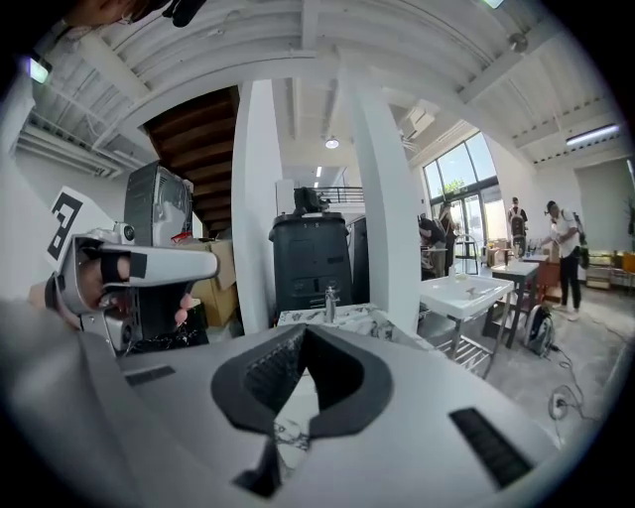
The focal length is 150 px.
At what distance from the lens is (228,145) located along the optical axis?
145.6 centimetres

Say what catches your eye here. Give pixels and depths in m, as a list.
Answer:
- faucet (330, 300): 0.602 m

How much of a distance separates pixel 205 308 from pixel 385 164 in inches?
48.08

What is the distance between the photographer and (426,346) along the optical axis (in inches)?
12.08

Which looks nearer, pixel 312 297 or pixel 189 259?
pixel 189 259

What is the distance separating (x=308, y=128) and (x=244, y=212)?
5494 mm

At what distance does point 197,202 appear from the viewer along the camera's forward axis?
82.01 inches

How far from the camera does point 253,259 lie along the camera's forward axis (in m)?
0.975

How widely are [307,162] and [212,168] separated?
438.8cm

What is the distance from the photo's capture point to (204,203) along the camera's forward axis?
2.091 metres

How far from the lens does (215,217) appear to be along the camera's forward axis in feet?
7.556

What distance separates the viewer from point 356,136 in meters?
0.833

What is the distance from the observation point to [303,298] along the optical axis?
0.968 m

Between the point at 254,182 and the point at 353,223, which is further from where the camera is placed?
the point at 353,223

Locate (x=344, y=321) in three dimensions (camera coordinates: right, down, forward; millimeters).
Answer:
(147, 291, 589)

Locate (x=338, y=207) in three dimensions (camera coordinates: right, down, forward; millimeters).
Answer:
(1148, -1784, 5734)

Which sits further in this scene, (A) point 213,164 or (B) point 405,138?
(B) point 405,138

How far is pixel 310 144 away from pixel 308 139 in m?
0.228
